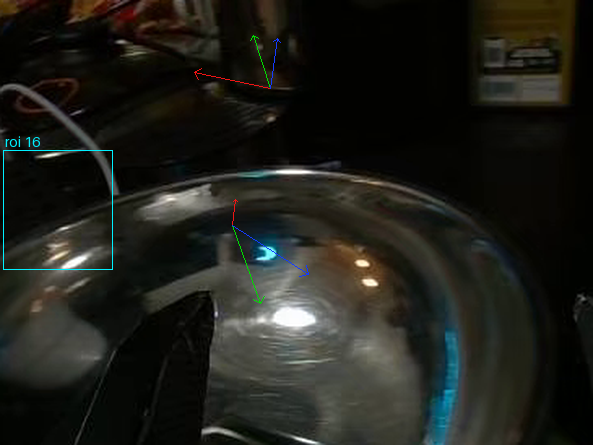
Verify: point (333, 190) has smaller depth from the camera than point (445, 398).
no

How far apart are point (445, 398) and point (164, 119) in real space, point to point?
31.7 cm

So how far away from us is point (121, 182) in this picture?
36.4 cm

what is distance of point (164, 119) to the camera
42.8 cm

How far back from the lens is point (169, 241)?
22.2 cm

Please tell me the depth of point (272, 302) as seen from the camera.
20.4 cm

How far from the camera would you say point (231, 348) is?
19.5 cm

